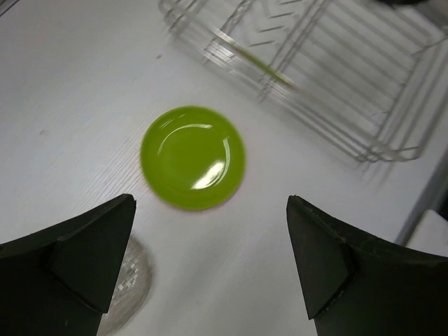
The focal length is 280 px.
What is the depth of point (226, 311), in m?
0.387
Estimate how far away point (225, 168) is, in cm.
41.2
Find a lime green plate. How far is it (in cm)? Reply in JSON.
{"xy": [192, 154], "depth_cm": 40.9}
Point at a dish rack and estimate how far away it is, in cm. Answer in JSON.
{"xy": [353, 66], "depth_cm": 47.7}
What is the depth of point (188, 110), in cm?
41.1
